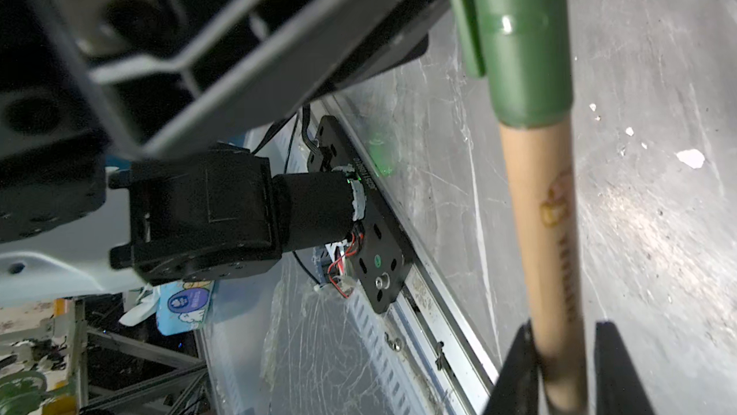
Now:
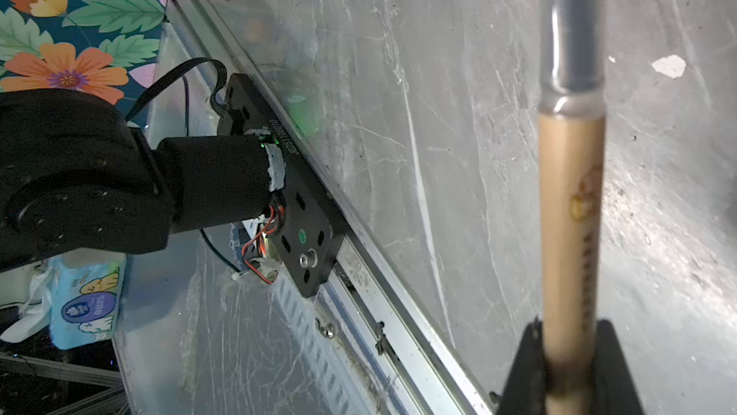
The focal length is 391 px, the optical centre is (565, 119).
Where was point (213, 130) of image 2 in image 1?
[304, 161]
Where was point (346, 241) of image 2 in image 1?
[414, 269]
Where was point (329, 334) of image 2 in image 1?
[396, 348]
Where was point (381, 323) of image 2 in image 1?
[441, 343]
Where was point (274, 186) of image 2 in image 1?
[356, 216]
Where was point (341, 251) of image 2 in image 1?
[409, 277]
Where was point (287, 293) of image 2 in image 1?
[360, 307]
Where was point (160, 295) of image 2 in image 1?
[248, 295]
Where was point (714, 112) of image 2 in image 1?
[726, 201]
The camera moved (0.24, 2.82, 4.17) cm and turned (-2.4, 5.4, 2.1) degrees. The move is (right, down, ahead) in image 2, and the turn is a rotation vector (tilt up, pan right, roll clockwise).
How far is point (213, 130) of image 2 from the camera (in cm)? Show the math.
Match in image 1: (304, 161)
Lens distortion: small
Without the rotation = (304, 161) rotated by (2.4, -5.4, -2.1) degrees = (250, 158)
Disparity in x = 250 - 213 = 37 px
Pixels from centre = 250 - 565 = -315 px
Depth = (focal length × move right - pixels from centre × move ahead) / disparity = (391 × 0.24 - (-315) × 4.17) / 37 = (93.84 - (-1313.55)) / 37 = 1407.39 / 37 = 38.0 cm
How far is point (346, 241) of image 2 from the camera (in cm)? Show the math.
Match in image 1: (414, 269)
Lens distortion: small, but non-square pixels can throw off triangulation
Depth ≈ 27.6 cm
